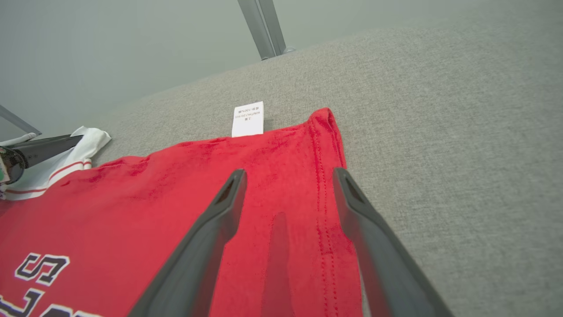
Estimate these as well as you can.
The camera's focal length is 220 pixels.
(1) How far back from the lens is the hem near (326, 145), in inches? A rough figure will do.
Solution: 6 inches
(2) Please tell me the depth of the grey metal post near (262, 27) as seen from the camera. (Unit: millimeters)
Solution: 524 millimeters
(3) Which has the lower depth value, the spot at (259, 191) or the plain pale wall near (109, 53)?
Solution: the spot at (259, 191)
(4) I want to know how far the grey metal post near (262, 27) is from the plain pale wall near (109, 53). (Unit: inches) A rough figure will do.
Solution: 17 inches
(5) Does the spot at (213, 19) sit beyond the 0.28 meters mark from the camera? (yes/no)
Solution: yes
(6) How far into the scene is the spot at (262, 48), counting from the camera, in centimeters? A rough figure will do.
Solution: 56 centimeters
